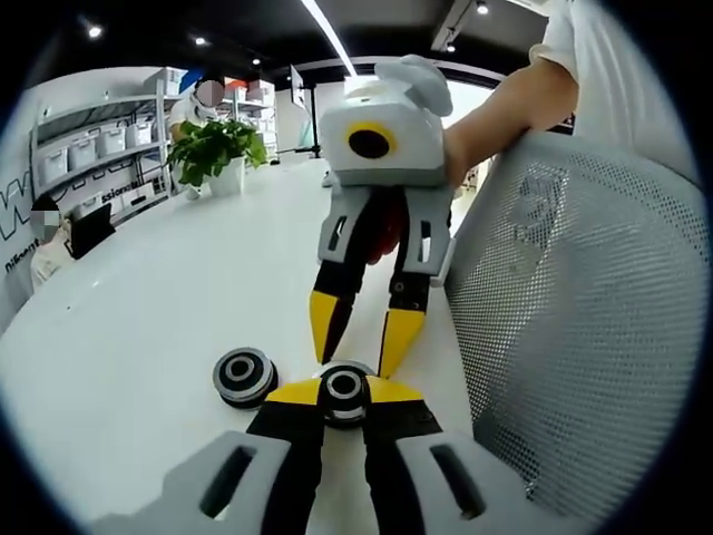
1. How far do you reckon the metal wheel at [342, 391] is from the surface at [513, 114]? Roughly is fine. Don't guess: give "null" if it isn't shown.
That's roughly 29 centimeters.
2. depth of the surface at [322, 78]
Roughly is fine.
419 centimeters.
